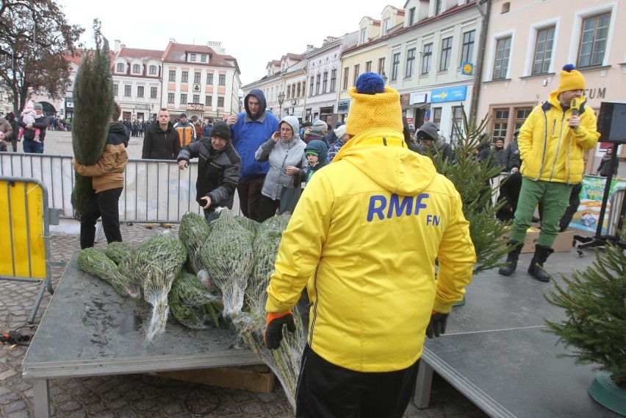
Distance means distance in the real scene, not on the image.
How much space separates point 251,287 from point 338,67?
41611mm

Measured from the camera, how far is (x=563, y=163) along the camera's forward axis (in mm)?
4508

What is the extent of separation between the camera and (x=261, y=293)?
277 centimetres

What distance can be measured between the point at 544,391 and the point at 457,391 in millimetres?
834

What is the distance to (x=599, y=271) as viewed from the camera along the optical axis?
2.49 metres

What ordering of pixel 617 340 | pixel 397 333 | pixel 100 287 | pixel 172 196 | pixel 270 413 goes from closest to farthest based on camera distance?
pixel 397 333
pixel 617 340
pixel 270 413
pixel 100 287
pixel 172 196

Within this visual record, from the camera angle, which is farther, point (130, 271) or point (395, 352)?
point (130, 271)

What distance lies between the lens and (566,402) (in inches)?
99.3

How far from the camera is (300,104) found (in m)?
53.3

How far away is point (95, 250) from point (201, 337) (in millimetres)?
1458

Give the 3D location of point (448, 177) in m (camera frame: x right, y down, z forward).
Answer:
(1.17, -0.27, 3.82)

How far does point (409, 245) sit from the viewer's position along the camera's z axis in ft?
5.81

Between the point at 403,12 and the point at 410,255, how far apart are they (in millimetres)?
36292

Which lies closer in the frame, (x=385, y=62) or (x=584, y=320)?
(x=584, y=320)

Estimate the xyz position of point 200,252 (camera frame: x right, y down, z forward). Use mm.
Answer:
(-816, 316, 3215)

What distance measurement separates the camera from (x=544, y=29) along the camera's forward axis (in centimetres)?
2009

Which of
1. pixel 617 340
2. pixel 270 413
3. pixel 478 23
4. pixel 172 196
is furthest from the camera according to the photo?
pixel 478 23

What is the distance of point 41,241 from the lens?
396 centimetres

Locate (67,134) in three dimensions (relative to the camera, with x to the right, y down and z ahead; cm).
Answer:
(-1744, -529, 3155)

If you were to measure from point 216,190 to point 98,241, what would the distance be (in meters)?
2.84

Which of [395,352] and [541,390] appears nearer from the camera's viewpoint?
[395,352]

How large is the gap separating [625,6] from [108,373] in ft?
65.4

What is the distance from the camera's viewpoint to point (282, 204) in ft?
18.2
